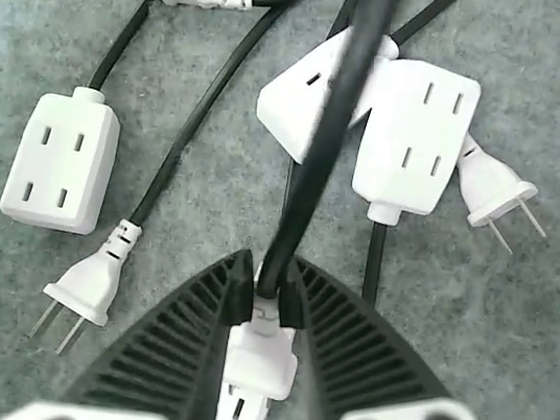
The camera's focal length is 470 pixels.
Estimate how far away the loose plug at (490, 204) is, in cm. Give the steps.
Physical size ≈ 2.3 cm
Endpoints: (474, 225), (516, 173)
Size in the image = √((516 - 474)² + (225 - 173)²) = 67 px
Distance = focal length × physical size / size in the image = 470 × 2.3 / 67 = 16.1 cm
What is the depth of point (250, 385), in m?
0.15
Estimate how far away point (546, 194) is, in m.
0.18
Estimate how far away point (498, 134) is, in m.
0.19
